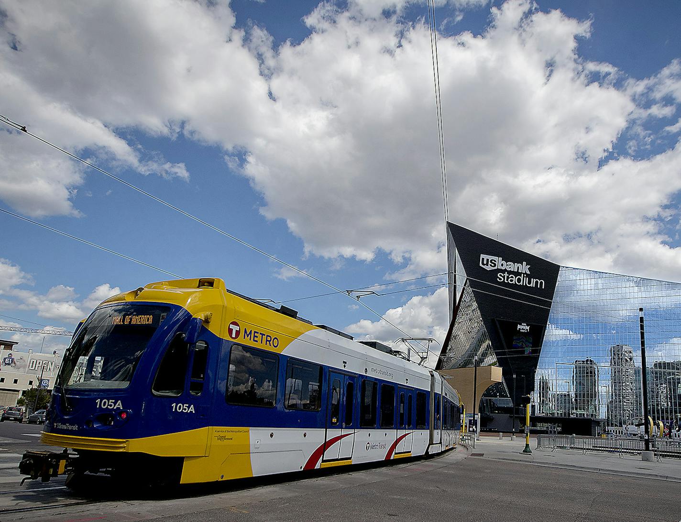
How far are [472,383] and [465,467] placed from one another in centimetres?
6278

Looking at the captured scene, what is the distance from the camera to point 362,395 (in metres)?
14.4

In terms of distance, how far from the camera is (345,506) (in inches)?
349

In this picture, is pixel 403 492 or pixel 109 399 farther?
pixel 403 492

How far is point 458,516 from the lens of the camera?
872 centimetres

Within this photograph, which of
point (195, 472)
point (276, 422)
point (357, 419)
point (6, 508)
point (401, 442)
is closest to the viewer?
point (6, 508)

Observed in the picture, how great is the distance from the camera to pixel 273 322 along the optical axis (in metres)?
10.7

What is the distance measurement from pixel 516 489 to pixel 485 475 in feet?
10.7

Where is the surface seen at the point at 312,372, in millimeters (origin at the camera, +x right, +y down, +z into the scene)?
(-611, 2384, 11875)

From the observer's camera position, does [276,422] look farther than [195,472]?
Yes

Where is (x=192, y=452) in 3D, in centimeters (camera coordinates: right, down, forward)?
(-225, 292, 841)

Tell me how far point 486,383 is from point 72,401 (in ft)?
244

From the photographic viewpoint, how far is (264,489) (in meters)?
10.1

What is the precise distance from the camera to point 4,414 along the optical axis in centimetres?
4772

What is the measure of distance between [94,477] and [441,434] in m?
16.4

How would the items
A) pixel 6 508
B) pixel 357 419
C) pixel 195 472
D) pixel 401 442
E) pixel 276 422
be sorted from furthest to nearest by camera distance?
pixel 401 442, pixel 357 419, pixel 276 422, pixel 195 472, pixel 6 508

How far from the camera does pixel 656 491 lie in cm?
1478

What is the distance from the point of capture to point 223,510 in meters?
7.62

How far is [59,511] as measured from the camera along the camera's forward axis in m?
6.88

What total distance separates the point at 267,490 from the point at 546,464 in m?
17.2

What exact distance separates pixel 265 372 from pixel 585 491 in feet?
29.4

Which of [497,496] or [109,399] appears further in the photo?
[497,496]

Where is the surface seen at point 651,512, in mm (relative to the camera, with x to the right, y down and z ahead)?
(5980, 4834, 10641)
